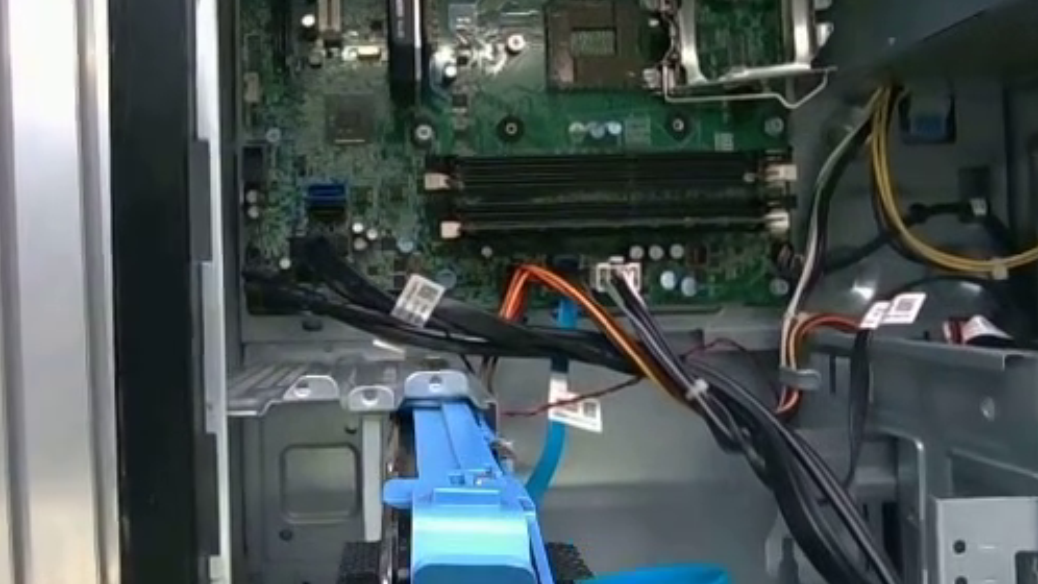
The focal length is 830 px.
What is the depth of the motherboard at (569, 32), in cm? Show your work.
True span ~ 24.8 cm
Endpoints: (239, 26), (816, 38)
Span in pixels = sqrt((816 - 239)**2 + (38 - 26)**2) = 577 px
Depth = focal length * true span / span in pixels = 830 * 24.8 / 577 = 35.7 cm
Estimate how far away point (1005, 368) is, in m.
0.24
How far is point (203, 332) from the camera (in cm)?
21.5
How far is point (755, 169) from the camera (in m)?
0.36
